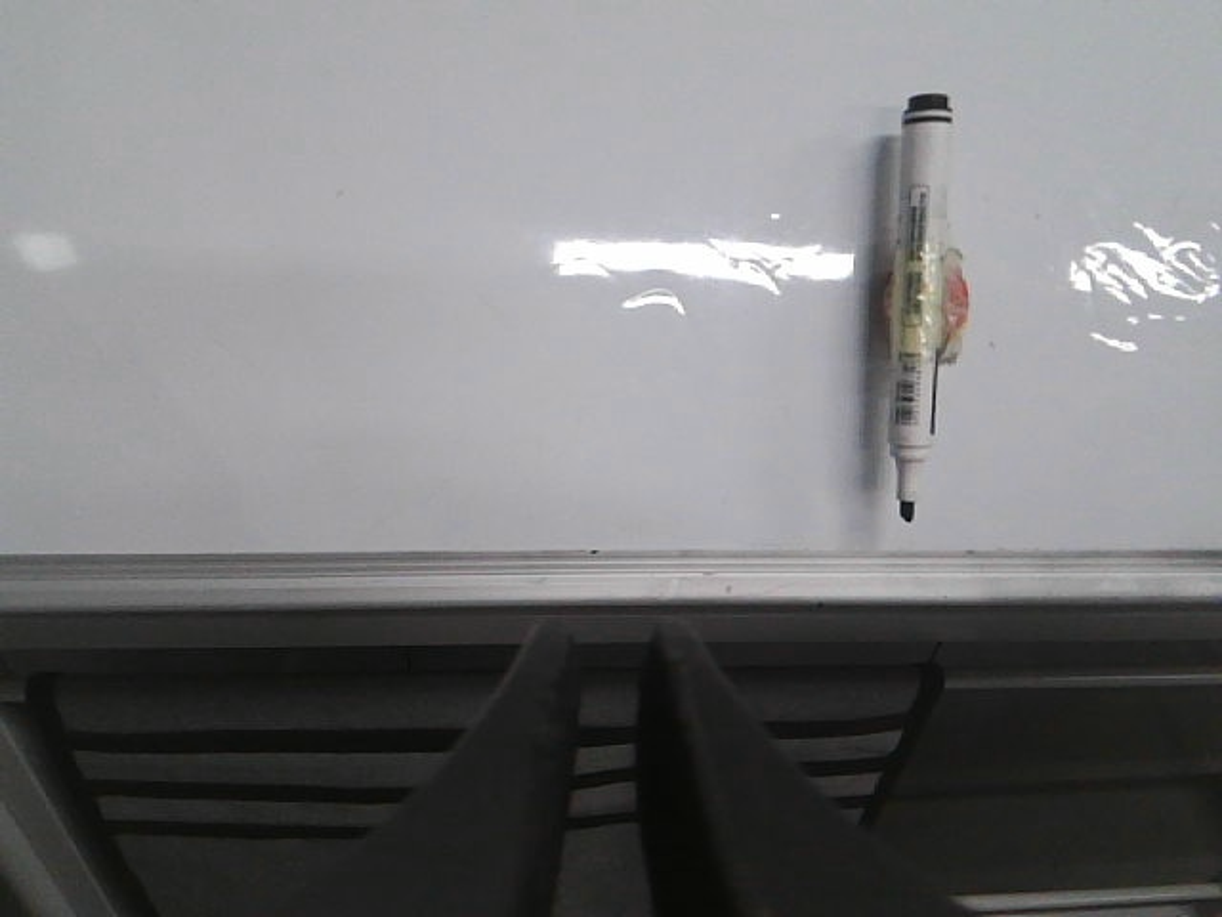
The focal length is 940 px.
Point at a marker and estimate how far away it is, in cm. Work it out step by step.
Position in the image: (919, 285)
Endpoints: (909, 520), (925, 95)
Size in the image = √((925 - 909)² + (520 - 95)²) = 425 px
Real size ≈ 13.9 cm
Depth = focal length · real size / size in the image = 940 · 13.9 / 425 = 30.7 cm
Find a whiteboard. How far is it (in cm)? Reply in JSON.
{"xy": [367, 276], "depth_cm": 31.1}
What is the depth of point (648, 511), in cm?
32.8
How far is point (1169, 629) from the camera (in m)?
0.369
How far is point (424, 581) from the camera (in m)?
0.321
